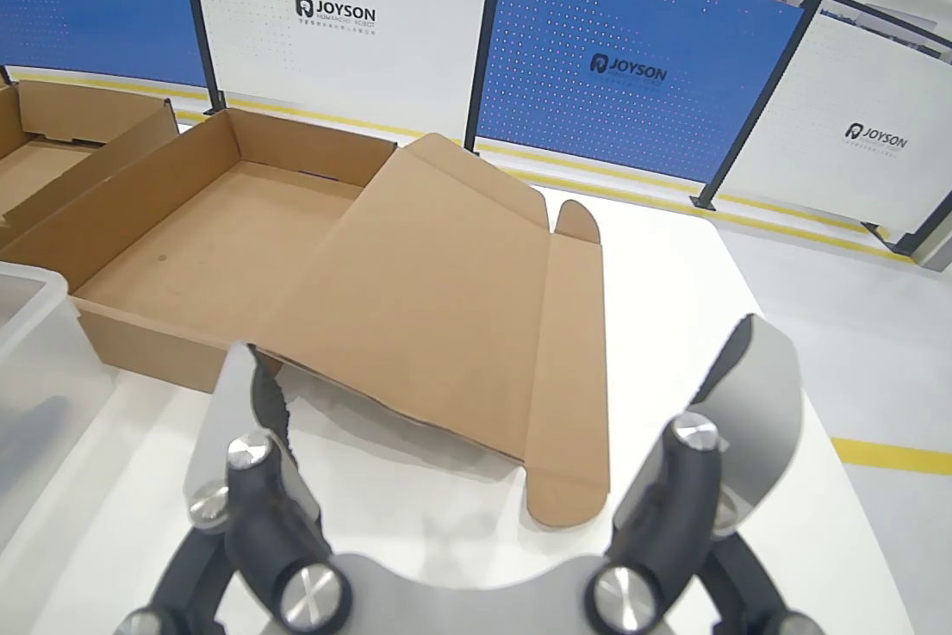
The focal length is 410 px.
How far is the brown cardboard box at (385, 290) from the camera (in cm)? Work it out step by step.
True size ≈ 48.5 cm
Edge pixels: (99, 185), (605, 371)
Apparent size = √((605 - 99)² + (371 - 185)²) = 539 px
Depth = focal length × true size / apparent size = 410 × 48.5 / 539 = 36.9 cm
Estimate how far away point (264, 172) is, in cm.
50.3
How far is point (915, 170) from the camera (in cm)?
220.0
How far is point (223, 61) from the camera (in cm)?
218.5
